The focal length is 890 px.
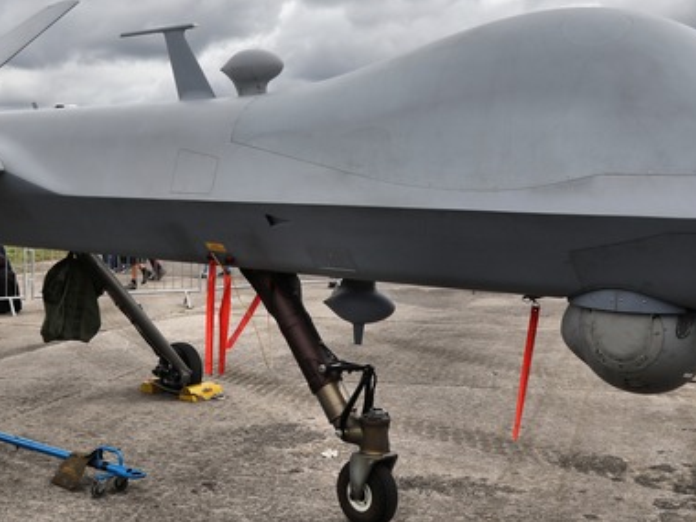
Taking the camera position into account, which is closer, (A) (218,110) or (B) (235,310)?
(A) (218,110)

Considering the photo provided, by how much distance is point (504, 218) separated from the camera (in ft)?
11.2

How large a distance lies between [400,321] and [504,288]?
8307mm

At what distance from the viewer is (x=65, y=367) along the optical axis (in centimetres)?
873

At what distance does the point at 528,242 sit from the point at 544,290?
9.7 inches

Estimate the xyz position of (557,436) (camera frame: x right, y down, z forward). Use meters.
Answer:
(1.49, 1.25, 6.67)

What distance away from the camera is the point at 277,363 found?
9.04 meters

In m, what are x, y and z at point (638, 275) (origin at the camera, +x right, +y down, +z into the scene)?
(1.04, 0.05, 3.33)

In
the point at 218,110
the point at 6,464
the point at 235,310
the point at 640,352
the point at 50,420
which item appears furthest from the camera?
the point at 235,310

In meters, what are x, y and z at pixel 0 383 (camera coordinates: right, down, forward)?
(-3.20, 1.14, 8.04)

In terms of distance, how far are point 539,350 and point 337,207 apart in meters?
6.42

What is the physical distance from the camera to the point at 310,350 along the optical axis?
15.8 ft

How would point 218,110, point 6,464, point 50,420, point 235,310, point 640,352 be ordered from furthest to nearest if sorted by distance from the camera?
point 235,310 > point 50,420 > point 6,464 > point 218,110 > point 640,352

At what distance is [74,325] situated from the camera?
6.33 m

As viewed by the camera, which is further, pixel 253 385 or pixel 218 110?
pixel 253 385

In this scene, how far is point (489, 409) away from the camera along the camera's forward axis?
24.2ft

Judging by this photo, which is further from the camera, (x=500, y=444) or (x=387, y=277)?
(x=500, y=444)

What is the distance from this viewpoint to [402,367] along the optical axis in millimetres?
8984

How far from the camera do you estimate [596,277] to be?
3432 mm

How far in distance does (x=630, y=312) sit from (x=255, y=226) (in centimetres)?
169

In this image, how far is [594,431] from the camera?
6833 millimetres

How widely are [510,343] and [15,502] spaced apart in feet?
21.4

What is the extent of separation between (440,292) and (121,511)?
1078 centimetres
